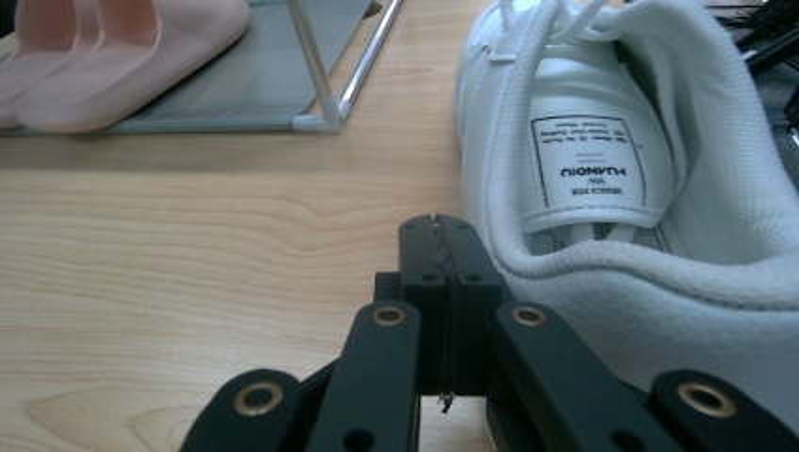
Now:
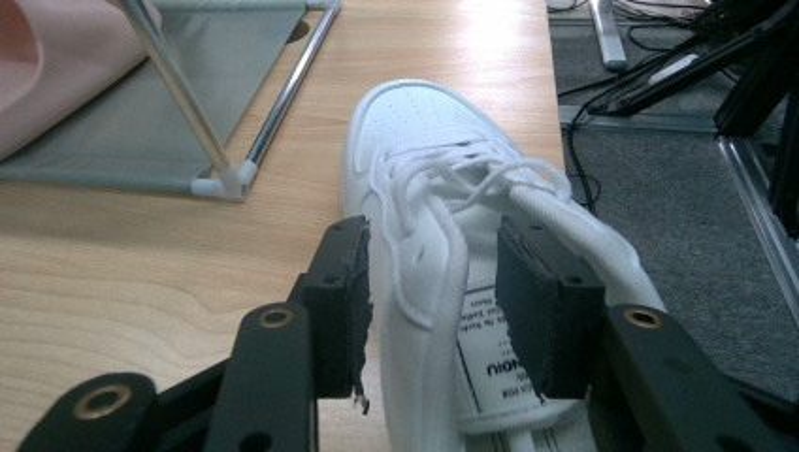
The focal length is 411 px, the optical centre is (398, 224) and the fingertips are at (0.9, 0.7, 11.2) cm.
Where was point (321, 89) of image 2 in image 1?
[400, 48]
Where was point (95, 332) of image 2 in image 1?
[217, 236]
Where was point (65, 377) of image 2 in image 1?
[194, 269]
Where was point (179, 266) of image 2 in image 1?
[287, 184]
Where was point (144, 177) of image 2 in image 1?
[250, 118]
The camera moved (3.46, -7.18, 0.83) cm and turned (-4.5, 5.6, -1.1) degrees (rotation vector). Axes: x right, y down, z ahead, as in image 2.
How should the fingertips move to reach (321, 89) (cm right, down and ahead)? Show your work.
In image 1: (400, 48)
Lens distortion: small
Without the rotation = (400, 48) rotated by (4.5, -5.6, 1.1) degrees = (363, 7)
Disparity in y = 7 - 89 = -82 px
Pixels from centre = 7 - 224 = -217 px
Depth = (focal length * move down - pixels from centre * move ahead) / disparity = (411 * (-7.18) - (-217) * 0.83) / (-82) = (-2950.98 - (-180.11)) / (-82) = -2770.87 / (-82) = 33.8 cm
Right of the camera = (x - centre x) * depth / focal length = (321 - 398) * 33.8 / 411 = -6.3 cm
Down from the camera = (y - centre y) * depth / focal length = (89 - 224) * 33.8 / 411 = -11.1 cm
Offset = (right, down, depth) - fingertips = (-6.3, -11.1, 33.8) - (0.9, 0.7, 11.2) = (-7.2, -11.8, 22.6) cm
Would closing now pinch that exact spot? no
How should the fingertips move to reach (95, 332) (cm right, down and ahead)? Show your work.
In image 1: (217, 236)
Lens distortion: small
Without the rotation = (217, 236) rotated by (4.5, -5.6, 1.1) degrees = (167, 199)
Disparity in y = 199 - 332 = -133 px
Pixels from centre = 199 - 224 = -25 px
Depth = (focal length * move down - pixels from centre * move ahead) / disparity = (411 * (-7.18) - (-25) * 0.83) / (-133) = (-2950.98 - (-20.75)) / (-133) = -2930.23 / (-133) = 22.0 cm
Right of the camera ~ -16.4 cm
Down from the camera ~ 5.8 cm
Offset = (right, down, depth) - fingertips = (-16.4, 5.8, 22.0) - (0.9, 0.7, 11.2) = (-17.3, 5.1, 10.8) cm
Would closing now pinch that exact spot? no
